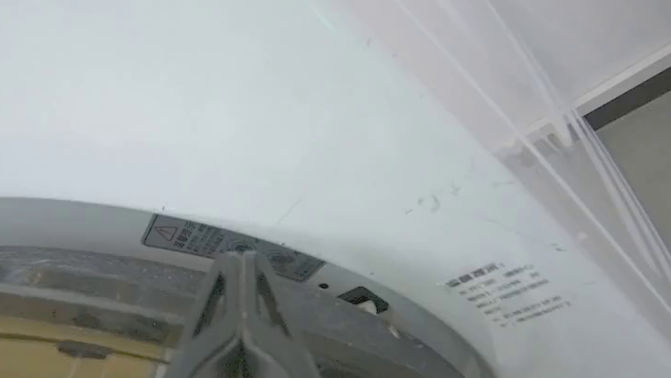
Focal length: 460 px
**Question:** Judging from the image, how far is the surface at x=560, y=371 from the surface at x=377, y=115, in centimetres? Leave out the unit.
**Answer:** 18.7

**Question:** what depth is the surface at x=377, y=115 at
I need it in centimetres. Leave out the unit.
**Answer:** 13.7

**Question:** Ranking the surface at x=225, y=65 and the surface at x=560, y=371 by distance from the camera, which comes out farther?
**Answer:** surface at x=560, y=371

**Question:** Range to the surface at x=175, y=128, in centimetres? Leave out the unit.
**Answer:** 14.1

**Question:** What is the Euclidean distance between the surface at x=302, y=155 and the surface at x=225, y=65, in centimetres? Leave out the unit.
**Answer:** 3.6

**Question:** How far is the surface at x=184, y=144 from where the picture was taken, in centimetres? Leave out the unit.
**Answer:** 14.4

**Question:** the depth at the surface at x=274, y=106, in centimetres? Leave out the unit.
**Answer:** 13.5

